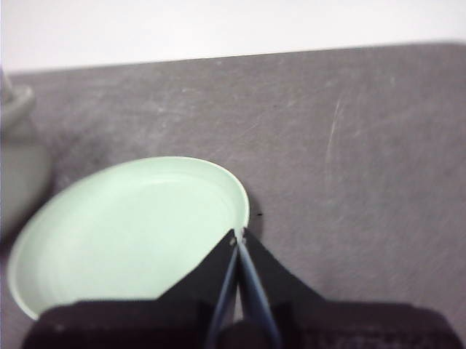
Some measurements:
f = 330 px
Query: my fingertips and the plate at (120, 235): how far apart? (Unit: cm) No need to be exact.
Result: 21cm
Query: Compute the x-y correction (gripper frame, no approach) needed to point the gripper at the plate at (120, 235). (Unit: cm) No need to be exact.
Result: left: 11cm, down: 9cm
